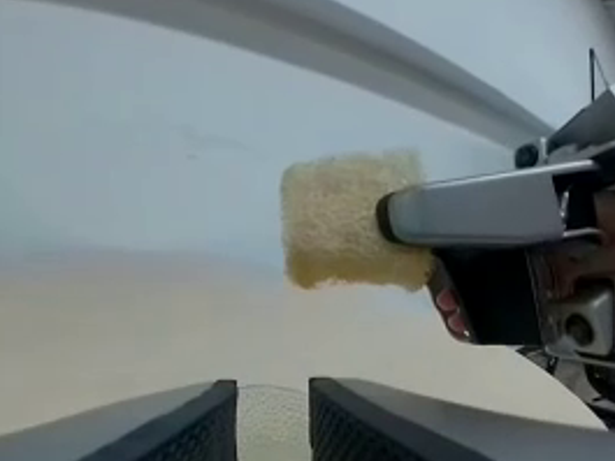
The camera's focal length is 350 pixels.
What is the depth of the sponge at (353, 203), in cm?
17.0
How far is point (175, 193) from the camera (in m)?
0.80
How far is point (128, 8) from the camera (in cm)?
70.7
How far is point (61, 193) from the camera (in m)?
0.68
